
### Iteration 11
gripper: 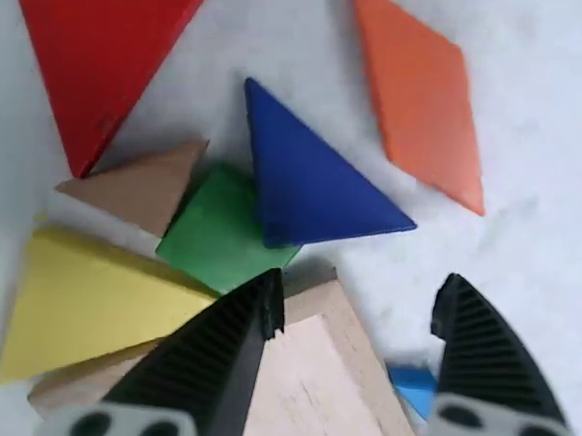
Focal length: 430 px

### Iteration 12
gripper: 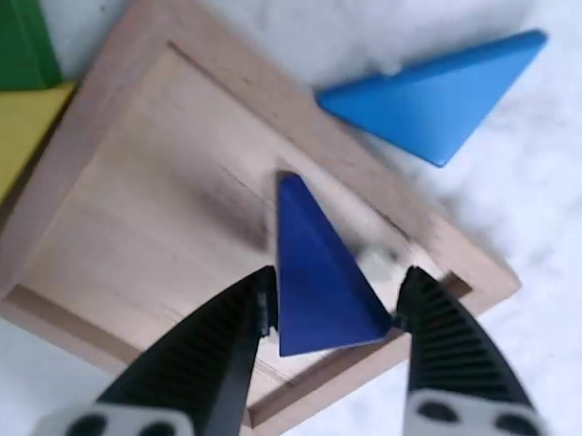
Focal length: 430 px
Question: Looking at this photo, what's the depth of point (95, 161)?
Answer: 117 millimetres.

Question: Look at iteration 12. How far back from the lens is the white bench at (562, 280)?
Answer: 127 millimetres.

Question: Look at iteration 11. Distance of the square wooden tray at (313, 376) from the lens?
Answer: 158 millimetres.

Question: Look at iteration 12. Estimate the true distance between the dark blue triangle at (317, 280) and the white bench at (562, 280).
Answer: 75 millimetres.

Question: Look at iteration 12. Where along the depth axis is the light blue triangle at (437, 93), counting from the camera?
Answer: 92 millimetres.

